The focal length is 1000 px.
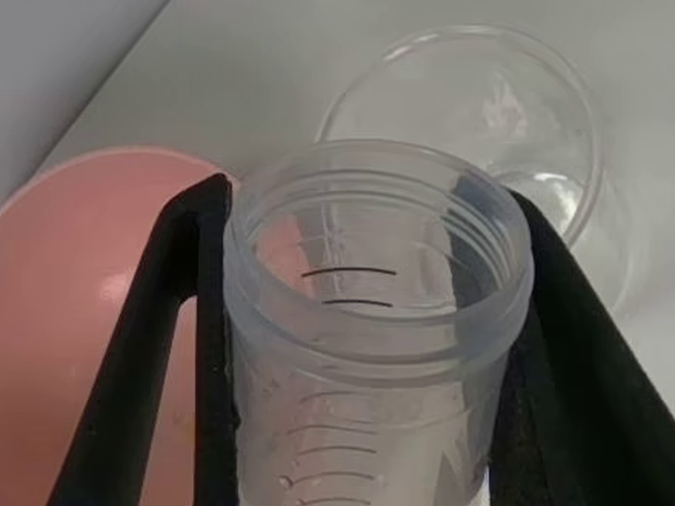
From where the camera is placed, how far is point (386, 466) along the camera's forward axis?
0.346 feet

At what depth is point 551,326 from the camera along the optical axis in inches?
4.04

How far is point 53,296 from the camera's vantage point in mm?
385

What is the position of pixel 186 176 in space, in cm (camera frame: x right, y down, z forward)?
(-5.3, -2.7, 34.2)

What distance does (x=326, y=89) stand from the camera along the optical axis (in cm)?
41.1

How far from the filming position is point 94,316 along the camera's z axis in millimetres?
391

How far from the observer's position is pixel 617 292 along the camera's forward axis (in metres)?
0.352

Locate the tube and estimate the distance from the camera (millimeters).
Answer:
(365,420), 102 millimeters

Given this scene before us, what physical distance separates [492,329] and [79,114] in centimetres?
38.5

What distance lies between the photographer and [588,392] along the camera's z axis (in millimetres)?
94

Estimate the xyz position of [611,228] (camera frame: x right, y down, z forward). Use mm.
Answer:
(96, -9, 359)

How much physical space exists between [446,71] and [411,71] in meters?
0.014

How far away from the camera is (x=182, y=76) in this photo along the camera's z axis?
1.439 ft
